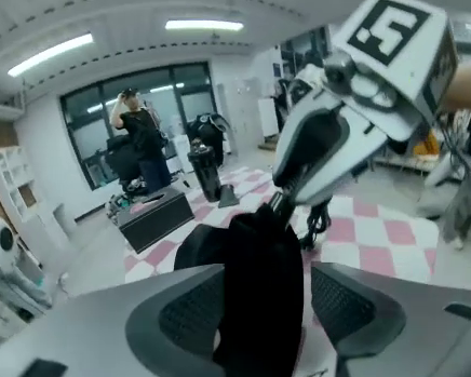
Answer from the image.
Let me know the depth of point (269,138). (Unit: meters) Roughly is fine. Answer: 4.08 meters from the camera.
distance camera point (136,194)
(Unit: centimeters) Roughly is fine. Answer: Depth: 219 centimeters.
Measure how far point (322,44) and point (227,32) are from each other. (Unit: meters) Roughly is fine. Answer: 3.11 meters
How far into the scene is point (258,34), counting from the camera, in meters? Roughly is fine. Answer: Roughly 2.66 meters from the viewpoint.
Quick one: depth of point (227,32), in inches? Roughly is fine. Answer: Estimated at 102 inches.
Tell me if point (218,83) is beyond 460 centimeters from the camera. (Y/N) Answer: N
